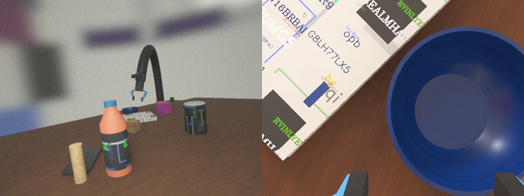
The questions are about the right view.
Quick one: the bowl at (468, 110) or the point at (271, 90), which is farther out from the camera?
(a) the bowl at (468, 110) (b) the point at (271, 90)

a

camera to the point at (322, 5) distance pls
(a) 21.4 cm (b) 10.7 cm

a

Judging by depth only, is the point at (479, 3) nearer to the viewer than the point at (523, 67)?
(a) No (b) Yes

a

